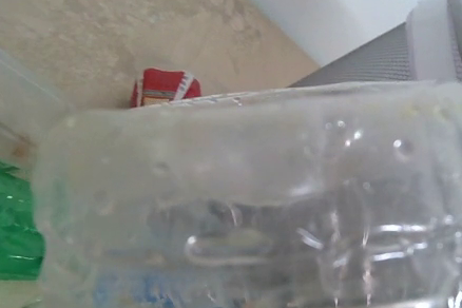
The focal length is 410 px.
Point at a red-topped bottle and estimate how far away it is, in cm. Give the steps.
Position in the image: (164, 87)
Edges: (133, 89), (195, 79)
Apparent span = sqrt((195 - 133)^2 + (89 - 79)^2) = 63 px
True span: about 5.3 cm
Depth = focal length * true span / apparent span = 410 * 5.3 / 63 = 34.5 cm
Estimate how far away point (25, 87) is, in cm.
30.0
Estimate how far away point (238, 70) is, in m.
0.554
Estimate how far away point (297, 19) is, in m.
0.690
